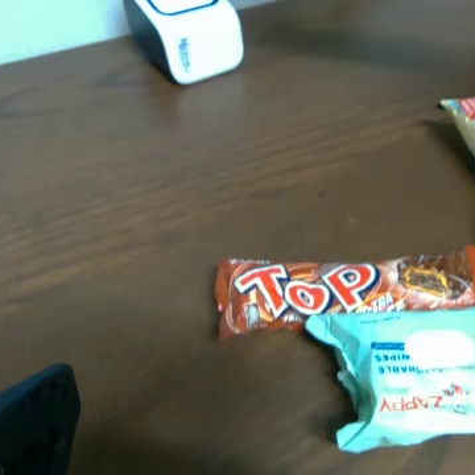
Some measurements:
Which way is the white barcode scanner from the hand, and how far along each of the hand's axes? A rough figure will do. Left 0.09 m, up 0.07 m, forward 0.39 m.
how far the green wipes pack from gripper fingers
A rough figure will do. 0.14 m.
